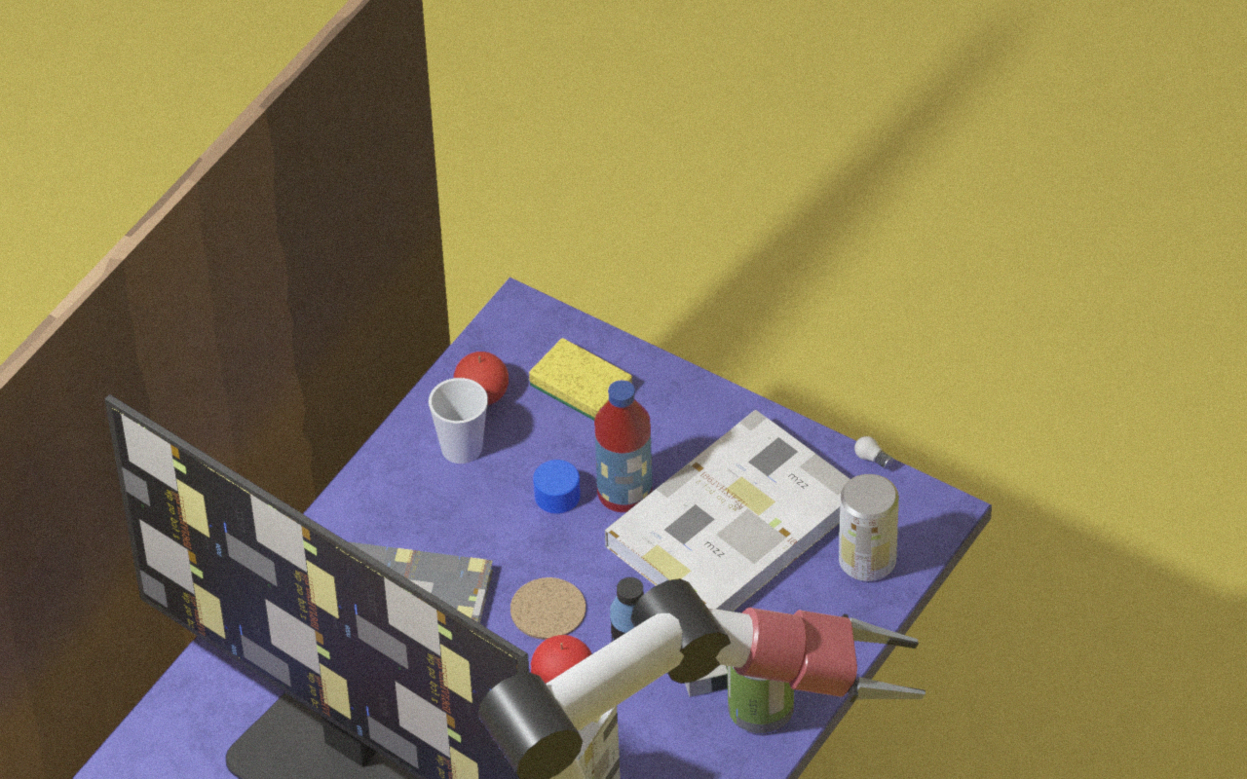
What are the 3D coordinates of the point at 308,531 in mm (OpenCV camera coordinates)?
(-326, 147, 4459)

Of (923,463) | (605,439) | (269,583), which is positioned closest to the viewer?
(269,583)

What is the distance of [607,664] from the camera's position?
14.308 feet

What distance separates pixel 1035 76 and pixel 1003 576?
0.922m

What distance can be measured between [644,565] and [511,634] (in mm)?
173

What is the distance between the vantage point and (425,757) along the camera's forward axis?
4.625 m

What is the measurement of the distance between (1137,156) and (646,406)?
1.327m

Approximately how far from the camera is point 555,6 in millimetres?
6392

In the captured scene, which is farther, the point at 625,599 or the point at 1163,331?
the point at 1163,331

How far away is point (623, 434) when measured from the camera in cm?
490.2

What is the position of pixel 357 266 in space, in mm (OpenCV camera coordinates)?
(-316, -146, 5118)

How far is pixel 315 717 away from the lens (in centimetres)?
481.4

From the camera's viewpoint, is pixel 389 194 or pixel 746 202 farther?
pixel 746 202

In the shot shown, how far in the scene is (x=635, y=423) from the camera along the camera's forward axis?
16.082 feet

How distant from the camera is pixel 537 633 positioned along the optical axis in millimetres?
4889

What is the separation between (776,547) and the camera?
193.91 inches

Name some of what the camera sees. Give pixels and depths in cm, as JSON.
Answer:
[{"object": "bulb", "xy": [872, 452], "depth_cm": 502.6}, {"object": "can", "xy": [868, 527], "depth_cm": 484.9}]

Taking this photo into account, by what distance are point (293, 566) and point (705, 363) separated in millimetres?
1494
